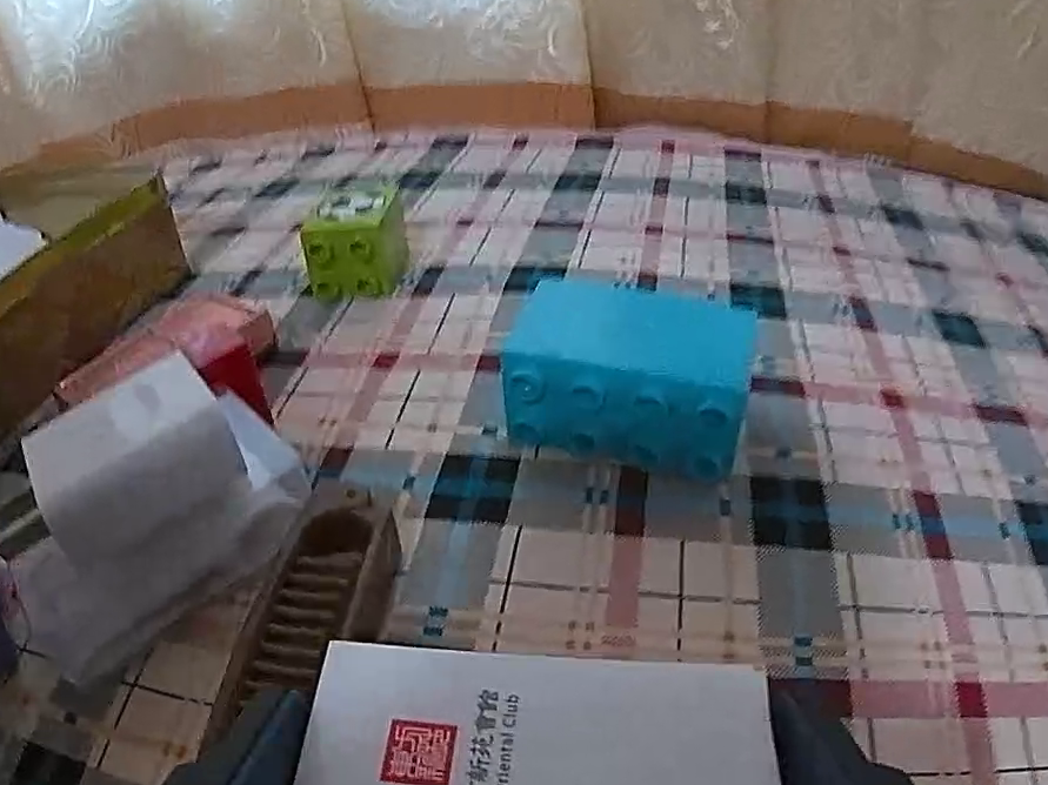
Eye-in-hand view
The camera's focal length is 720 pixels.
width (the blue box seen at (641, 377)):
6.2 cm
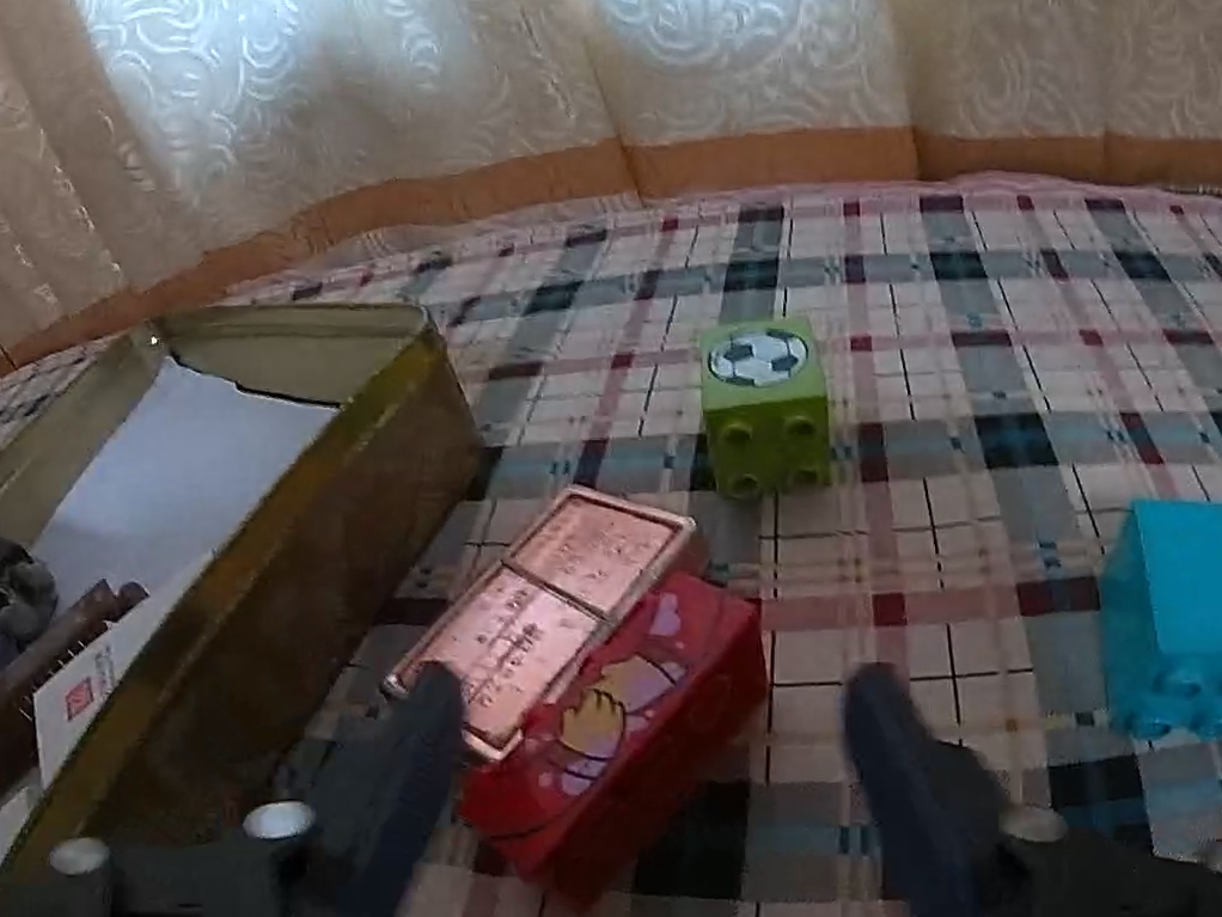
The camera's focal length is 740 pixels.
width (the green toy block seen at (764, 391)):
3.0 cm
